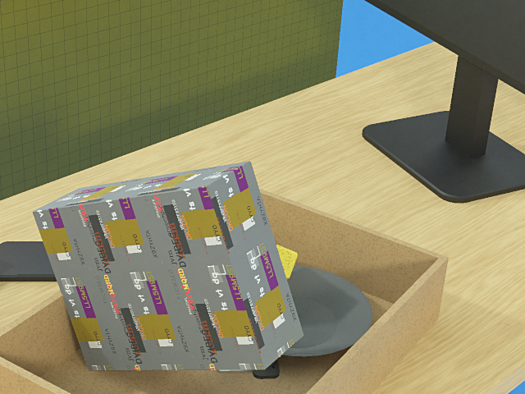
> The point at 42,278 or the box seen at 171,272, farther from camera?
Given the point at 42,278 and the box seen at 171,272, the farther one from the lens is the point at 42,278.
> Is the point at 89,255 nearer the camera than the point at 502,198 is? Return a boolean.
True
> what is distance of the point at 207,327 to the camera
[cm]
The point at 207,327 has a depth from the camera of 85.5 cm.
> Looking at this photo, what's the depth of the point at 152,266? [cm]
Along the camera's viewing axis, the point at 152,266 is 86.6 cm out.
